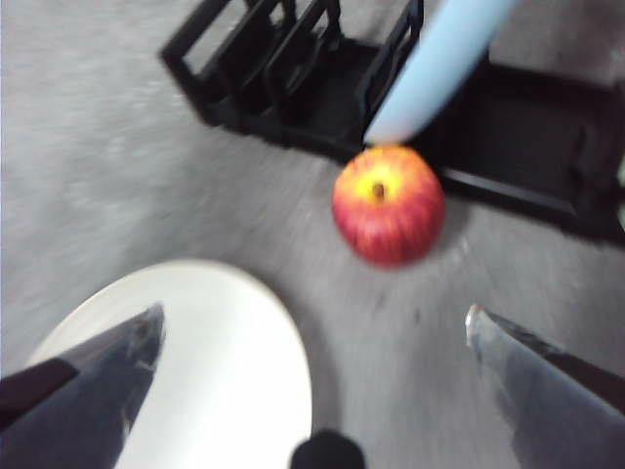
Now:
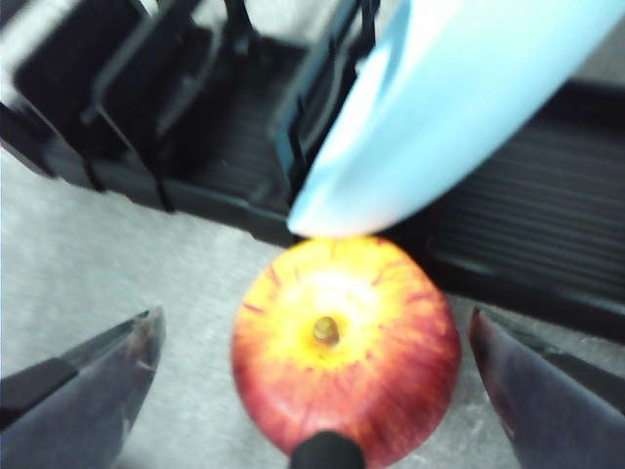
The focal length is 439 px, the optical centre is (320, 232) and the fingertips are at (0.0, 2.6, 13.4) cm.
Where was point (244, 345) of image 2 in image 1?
[339, 195]
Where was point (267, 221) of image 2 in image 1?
[344, 152]
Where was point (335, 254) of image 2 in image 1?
[385, 153]
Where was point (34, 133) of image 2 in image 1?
[212, 96]
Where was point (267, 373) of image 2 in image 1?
[350, 206]
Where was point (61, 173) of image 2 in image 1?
[222, 122]
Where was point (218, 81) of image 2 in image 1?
[318, 68]
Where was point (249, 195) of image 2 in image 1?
[336, 136]
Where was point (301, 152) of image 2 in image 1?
[370, 109]
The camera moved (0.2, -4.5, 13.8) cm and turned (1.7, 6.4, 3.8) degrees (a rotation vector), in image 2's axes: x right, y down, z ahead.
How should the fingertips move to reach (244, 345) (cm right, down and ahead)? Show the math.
Match in image 1: (339, 195)
Lens distortion: small
With the camera's turn undone = (339, 195) rotated by (-1.7, -6.4, -3.8) degrees = (288, 208)
Disparity in y = 208 - 345 = -137 px
Pixels from centre = 208 - 232 = -24 px
Depth = (focal length · move down - pixels from centre · move ahead) / disparity = (439 · (-4.5) - (-24) · 13.8) / (-137) = (-1975.5 - (-331.2)) / (-137) = -1644.3 / (-137) = 12.0 cm
Right of the camera = (x - centre x) · depth / focal length = (244 - 320) · 12.0 / 439 = -2.1 cm
Down from the camera = (y - centre y) · depth / focal length = (345 - 232) · 12.0 / 439 = 3.1 cm
From the fingertips = (right, down, depth) - fingertips = (-2.1, 3.1, 12.0) - (0.0, 2.6, 13.4) = (-2.1, 0.5, -1.4) cm
Would closing now pinch that exact spot? maybe
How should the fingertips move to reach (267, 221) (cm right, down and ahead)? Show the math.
Match in image 1: (344, 152)
Lens distortion: small
With the camera's turn undone = (344, 152) rotated by (-1.7, -6.4, -3.8) degrees = (290, 166)
Disparity in y = 166 - 221 = -55 px
Pixels from centre = 166 - 232 = -66 px
Depth = (focal length · move down - pixels from centre · move ahead) / disparity = (439 · (-4.5) - (-66) · 13.8) / (-55) = (-1975.5 - (-910.8)) / (-55) = -1064.7 / (-55) = 19.4 cm
Right of the camera = (x - centre x) · depth / focal length = (267 - 320) · 19.4 / 439 = -2.3 cm
Down from the camera = (y - centre y) · depth / focal length = (221 - 232) · 19.4 / 439 = -0.5 cm
From the fingertips = (right, down, depth) - fingertips = (-2.3, -0.5, 19.4) - (0.0, 2.6, 13.4) = (-2.3, -3.1, 6.0) cm
Would closing now pinch that exact spot? no
